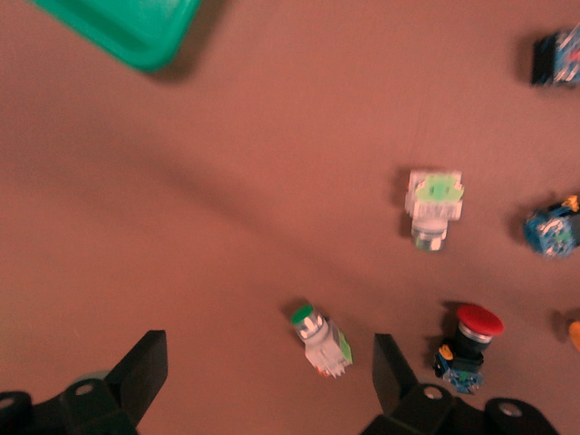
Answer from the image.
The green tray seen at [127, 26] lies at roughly 10.6 inches from the camera.
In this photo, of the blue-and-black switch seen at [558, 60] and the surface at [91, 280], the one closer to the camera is the blue-and-black switch seen at [558, 60].
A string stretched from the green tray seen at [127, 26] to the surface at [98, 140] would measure 3.7 inches.
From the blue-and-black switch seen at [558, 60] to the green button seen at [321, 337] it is 10.8 inches.
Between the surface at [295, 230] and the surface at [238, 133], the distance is 3.8 inches.
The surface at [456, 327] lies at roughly 12.9 inches from the camera.
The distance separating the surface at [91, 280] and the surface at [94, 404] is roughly 11.0 inches.
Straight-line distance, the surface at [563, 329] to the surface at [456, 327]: 4.1 inches.
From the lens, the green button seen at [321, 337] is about 12.2 inches away.
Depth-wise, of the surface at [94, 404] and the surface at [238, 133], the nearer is the surface at [94, 404].
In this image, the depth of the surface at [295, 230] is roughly 12.4 inches.
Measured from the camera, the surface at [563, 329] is 13.0 inches away.
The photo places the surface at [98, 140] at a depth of 11.8 inches.
